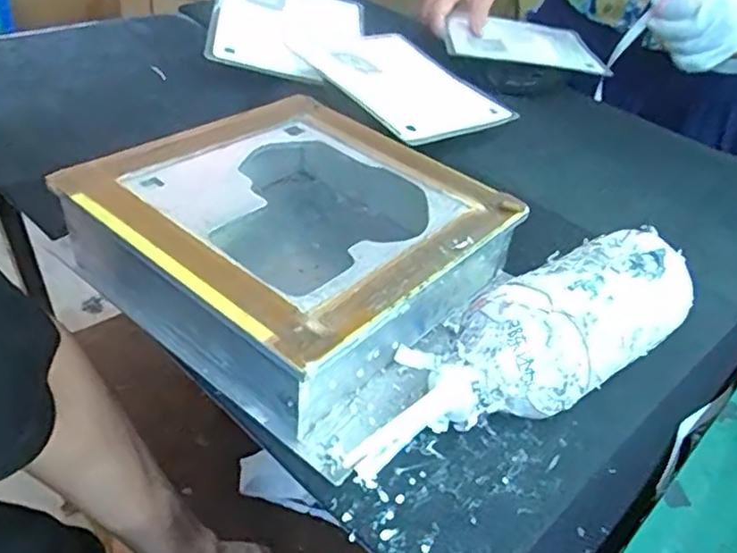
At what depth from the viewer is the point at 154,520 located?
466mm

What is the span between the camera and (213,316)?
0.309m

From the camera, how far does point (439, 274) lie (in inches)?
13.28

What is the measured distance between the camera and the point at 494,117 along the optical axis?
0.572 m

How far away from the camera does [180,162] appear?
0.400 meters

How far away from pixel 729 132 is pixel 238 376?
0.726 meters

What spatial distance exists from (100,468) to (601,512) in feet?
1.053

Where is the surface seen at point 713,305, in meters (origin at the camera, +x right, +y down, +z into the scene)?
(0.237, 0.020, 0.418)

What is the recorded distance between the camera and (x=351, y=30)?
663 mm

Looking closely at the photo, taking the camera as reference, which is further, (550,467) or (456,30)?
(456,30)

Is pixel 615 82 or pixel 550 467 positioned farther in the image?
pixel 615 82

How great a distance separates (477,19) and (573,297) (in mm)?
461

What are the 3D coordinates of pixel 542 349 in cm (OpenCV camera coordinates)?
(8.4, 3.5, 30.0)

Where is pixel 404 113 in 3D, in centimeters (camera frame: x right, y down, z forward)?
(3.7, -17.0, 65.3)

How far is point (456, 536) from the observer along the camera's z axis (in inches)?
11.15

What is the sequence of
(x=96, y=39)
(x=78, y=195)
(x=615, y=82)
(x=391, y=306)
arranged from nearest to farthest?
(x=391, y=306), (x=78, y=195), (x=96, y=39), (x=615, y=82)

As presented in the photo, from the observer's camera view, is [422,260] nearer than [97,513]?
Yes

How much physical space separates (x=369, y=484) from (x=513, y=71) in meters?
0.481

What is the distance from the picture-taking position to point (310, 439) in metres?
0.317

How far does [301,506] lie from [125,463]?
12.54 inches

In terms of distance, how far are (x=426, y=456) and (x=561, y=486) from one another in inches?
2.72

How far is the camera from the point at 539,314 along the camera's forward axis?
0.305 metres

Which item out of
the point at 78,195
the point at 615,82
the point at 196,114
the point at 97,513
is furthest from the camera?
the point at 615,82
